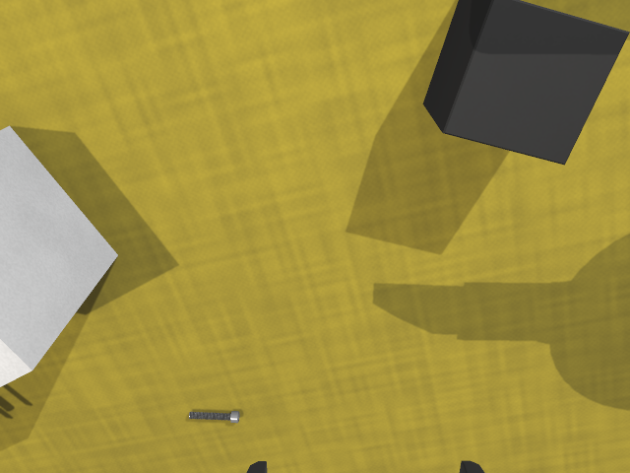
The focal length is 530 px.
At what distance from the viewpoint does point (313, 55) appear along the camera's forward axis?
0.157 metres

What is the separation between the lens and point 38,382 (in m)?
0.218

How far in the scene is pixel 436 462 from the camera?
0.761ft

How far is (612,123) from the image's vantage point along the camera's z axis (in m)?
0.164

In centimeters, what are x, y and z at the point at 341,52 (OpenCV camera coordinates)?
(0.8, -5.4, 15.7)

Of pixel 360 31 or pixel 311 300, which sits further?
pixel 311 300

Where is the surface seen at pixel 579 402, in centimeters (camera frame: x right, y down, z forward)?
(10.6, 6.7, 21.4)

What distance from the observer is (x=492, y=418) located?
21.9 centimetres

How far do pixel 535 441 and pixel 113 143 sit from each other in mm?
203

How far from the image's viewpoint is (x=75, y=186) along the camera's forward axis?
0.585 ft

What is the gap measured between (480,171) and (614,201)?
4.6 cm

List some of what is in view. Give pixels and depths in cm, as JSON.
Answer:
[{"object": "bolt", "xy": [216, 416], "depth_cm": 21.9}, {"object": "cube", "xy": [521, 76], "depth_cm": 12.6}]

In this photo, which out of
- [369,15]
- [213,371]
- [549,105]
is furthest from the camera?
[213,371]

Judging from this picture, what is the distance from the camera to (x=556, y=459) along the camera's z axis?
229 millimetres

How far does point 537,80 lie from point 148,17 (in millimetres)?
108

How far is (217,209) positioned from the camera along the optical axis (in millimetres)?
180

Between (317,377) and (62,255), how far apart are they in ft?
0.346

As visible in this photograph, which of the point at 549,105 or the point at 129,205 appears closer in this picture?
the point at 549,105
